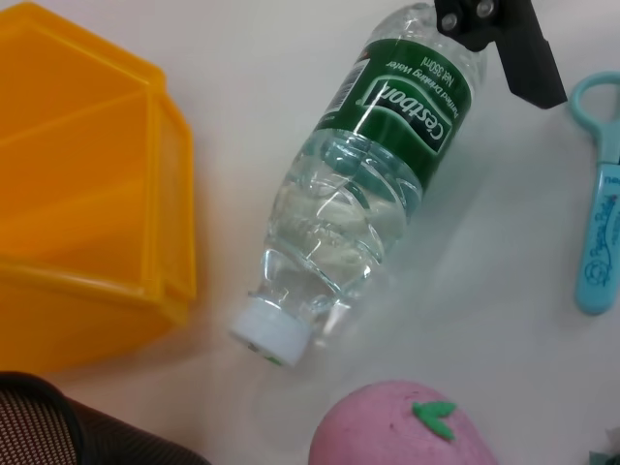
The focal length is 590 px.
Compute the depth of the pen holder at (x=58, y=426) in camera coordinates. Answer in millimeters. 180 millimeters.
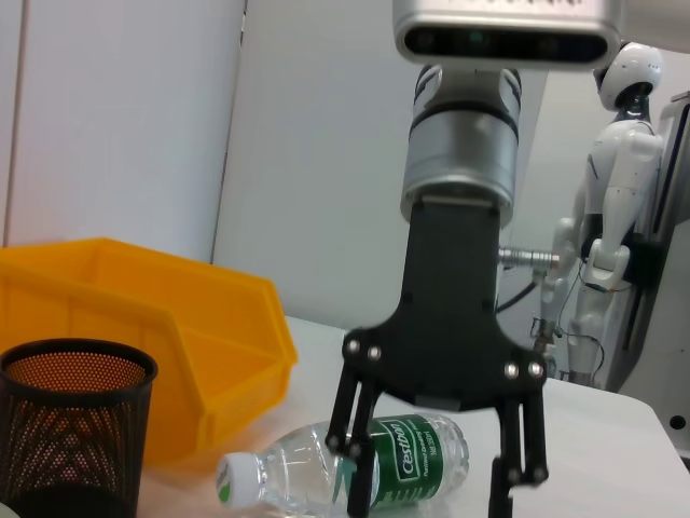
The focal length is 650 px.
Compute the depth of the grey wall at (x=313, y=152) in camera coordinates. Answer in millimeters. 872 millimeters.
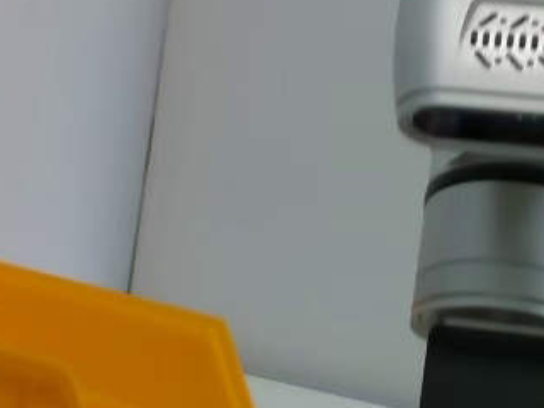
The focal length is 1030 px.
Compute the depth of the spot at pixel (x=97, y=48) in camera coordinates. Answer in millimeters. 803 millimeters.
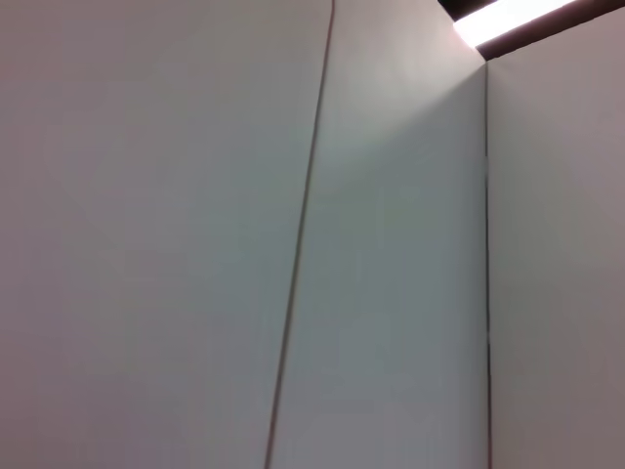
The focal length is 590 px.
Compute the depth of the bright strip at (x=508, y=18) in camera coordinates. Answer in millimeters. 3293 millimeters.
